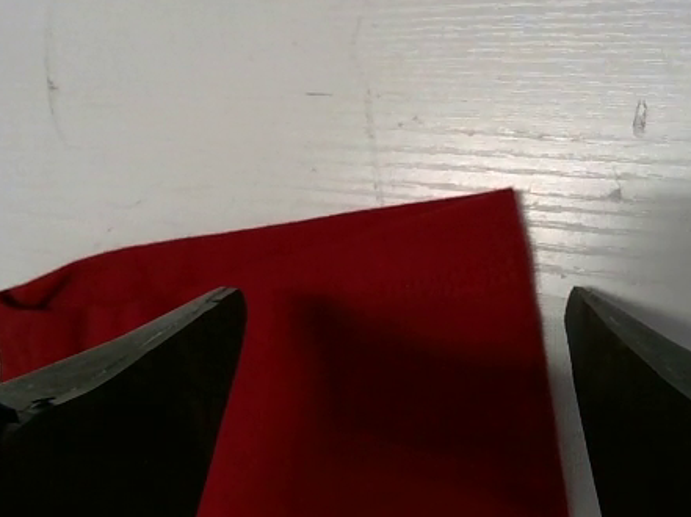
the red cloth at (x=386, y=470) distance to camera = 163 millimetres.
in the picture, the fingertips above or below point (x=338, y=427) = Above.
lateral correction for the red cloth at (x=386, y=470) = Left: 5 millimetres.
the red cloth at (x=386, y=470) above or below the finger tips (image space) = Below.
